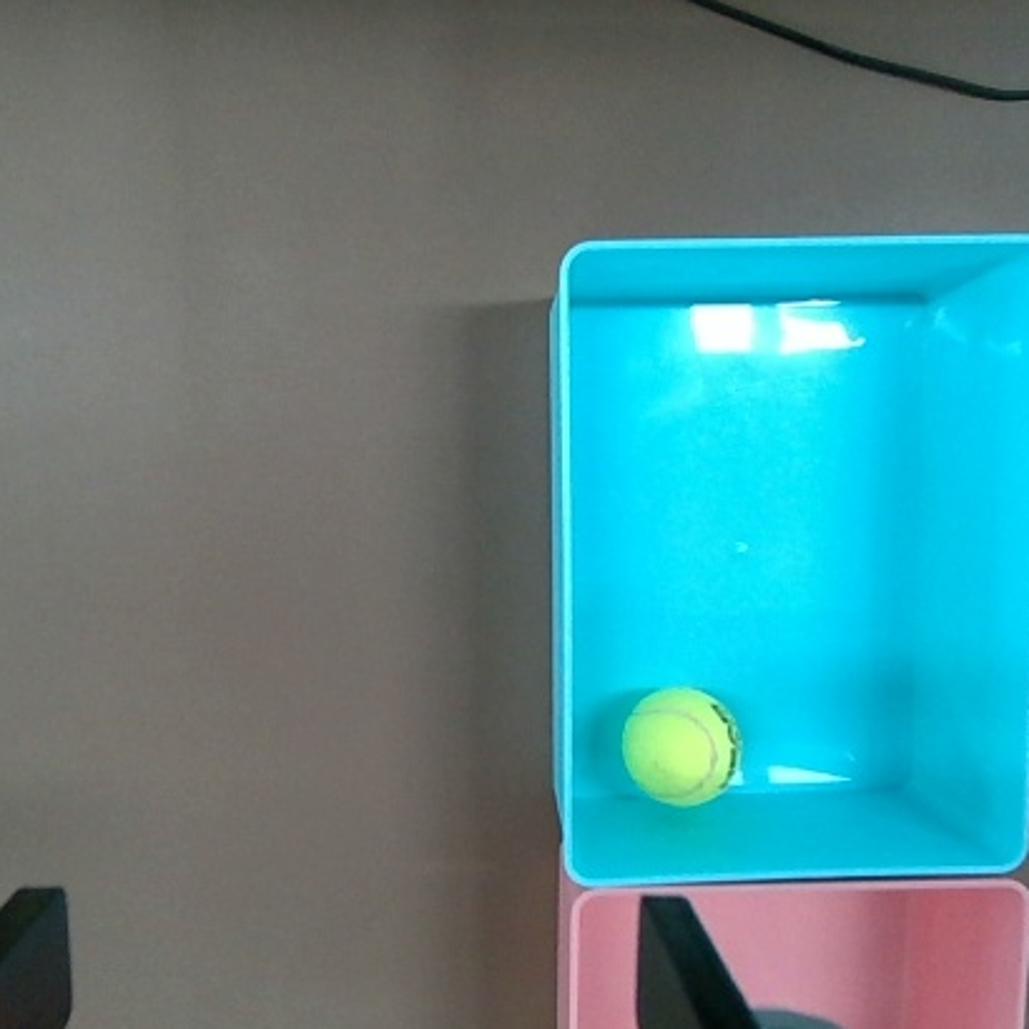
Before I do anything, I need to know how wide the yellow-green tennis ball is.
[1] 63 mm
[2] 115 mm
1

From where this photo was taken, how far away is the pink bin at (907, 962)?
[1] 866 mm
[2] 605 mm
2

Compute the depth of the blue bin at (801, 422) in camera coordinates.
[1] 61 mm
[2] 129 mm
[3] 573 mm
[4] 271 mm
3

